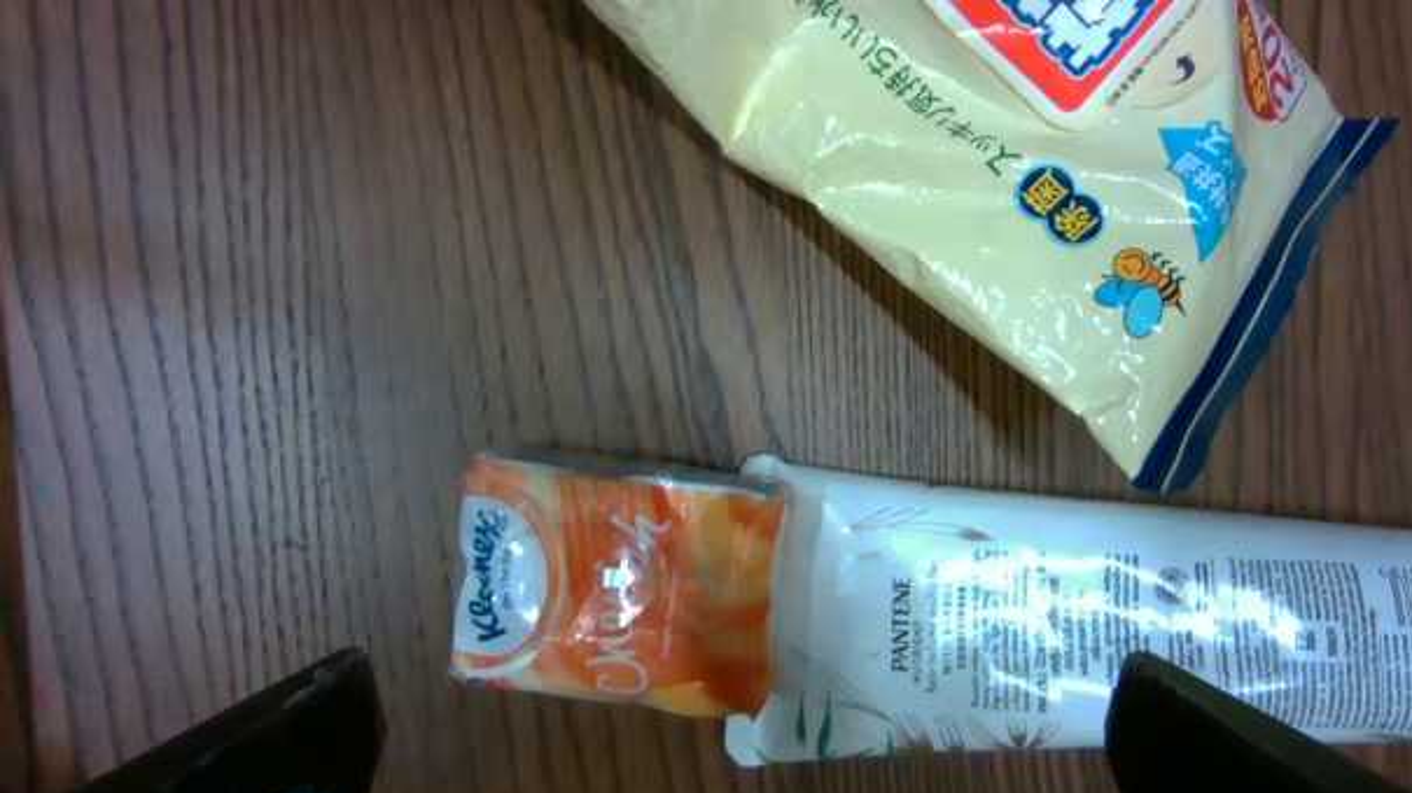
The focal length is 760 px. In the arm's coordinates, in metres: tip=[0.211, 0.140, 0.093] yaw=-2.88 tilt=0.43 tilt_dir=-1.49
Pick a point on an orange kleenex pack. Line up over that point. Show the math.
Orange kleenex pack: pixel (612, 605)
Going straight down, the gripper lands at: (713, 575)
Error right in the image: about -0.022 m
Error up in the image: about -0.006 m
Image right, in the arm's axes = (cos(yaw), sin(yaw)) = (cos(-2.88), sin(-2.88)) = (-0.966, -0.259)
Image up, in the arm's axes = (-sin(yaw), cos(yaw)) = (0.259, -0.966)
Move = error right * image right + error up * image up = -0.022 * (-0.966, -0.259) + (-0.006) * (0.259, -0.966) = (0.020, 0.011) m
Goal = tip + move = (0.211, 0.140) + (0.020, 0.011) = (0.231, 0.151) m
Length of the move = sqrt(0.020^2 + 0.011^2) = 0.023 m
Already lined up (within 0.02 m)? 0.023 >= 0.02, so no
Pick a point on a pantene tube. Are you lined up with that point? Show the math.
Pantene tube: pixel (1168, 630)
Going straight down, the gripper lands at: (713, 575)
Error right in the image: about 0.101 m
Error up in the image: about -0.013 m
Image right, in the arm's axes = (cos(yaw), sin(yaw)) = (cos(-2.88), sin(-2.88)) = (-0.966, -0.259)
Image up, in the arm's axes = (-sin(yaw), cos(yaw)) = (0.259, -0.966)
Move = error right * image right + error up * image up = 0.101 * (-0.966, -0.259) + (-0.013) * (0.259, -0.966) = (-0.101, -0.014) m
Goal = tip + move = (0.211, 0.140) + (-0.101, -0.014) = (0.110, 0.126) m
Length of the move = sqrt((-0.101)^2 + (-0.014)^2) = 0.102 m
Lined up (within 0.02 m)? 0.102 >= 0.02, so no
